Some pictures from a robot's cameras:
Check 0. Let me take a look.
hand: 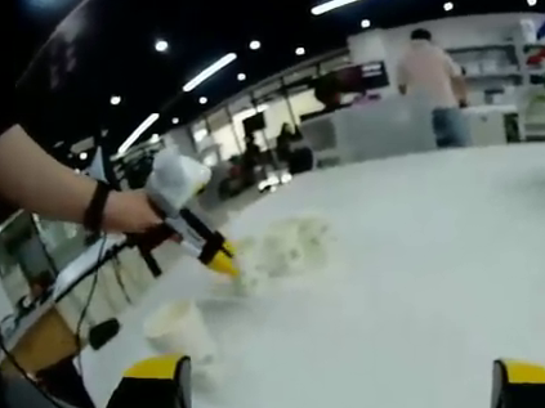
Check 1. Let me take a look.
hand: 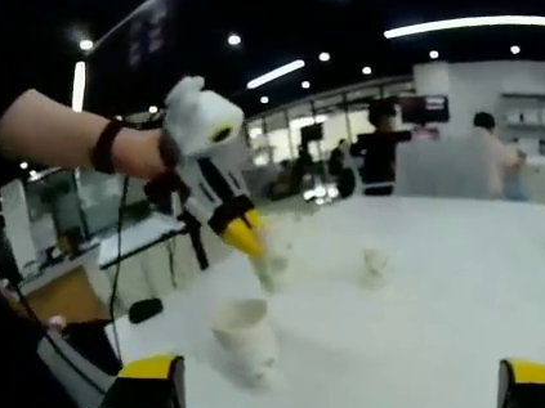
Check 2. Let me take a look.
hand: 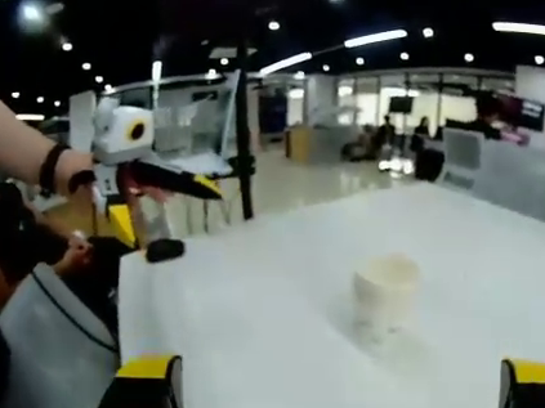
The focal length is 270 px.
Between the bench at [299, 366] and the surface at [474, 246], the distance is 52 centimetres.
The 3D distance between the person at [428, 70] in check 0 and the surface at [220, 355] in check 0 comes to 255 centimetres.
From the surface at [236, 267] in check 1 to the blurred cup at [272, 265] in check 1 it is 46 centimetres.
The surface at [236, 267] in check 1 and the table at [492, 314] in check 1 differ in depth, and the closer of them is the table at [492, 314] in check 1.
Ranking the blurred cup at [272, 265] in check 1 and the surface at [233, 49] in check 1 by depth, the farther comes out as the surface at [233, 49] in check 1.
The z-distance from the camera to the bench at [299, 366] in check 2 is 28 centimetres.
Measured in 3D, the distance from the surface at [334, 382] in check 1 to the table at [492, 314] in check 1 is 27 centimetres.
